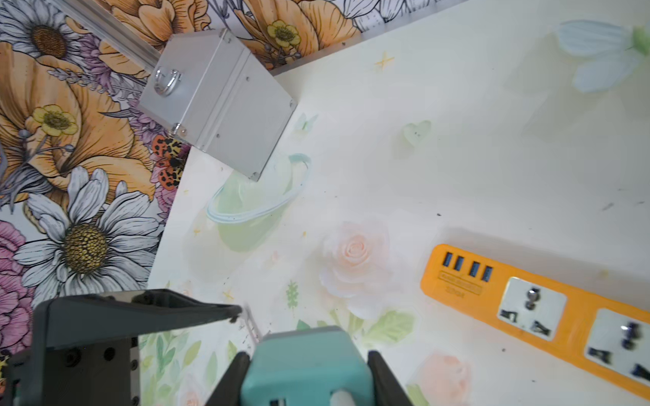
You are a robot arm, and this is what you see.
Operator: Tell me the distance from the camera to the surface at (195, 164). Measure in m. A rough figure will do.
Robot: 0.63 meters
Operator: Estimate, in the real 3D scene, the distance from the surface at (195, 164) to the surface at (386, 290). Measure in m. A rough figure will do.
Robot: 0.55 meters
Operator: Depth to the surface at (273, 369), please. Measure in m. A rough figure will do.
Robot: 0.07 meters
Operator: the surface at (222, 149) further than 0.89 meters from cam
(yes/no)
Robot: no
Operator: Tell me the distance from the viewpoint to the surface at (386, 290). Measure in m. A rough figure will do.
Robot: 0.29 meters
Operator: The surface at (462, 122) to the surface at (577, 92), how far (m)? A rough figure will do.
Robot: 0.09 meters
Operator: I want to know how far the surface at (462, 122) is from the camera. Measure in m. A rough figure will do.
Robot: 0.31 meters
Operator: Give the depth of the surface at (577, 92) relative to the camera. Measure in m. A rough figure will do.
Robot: 0.26 meters
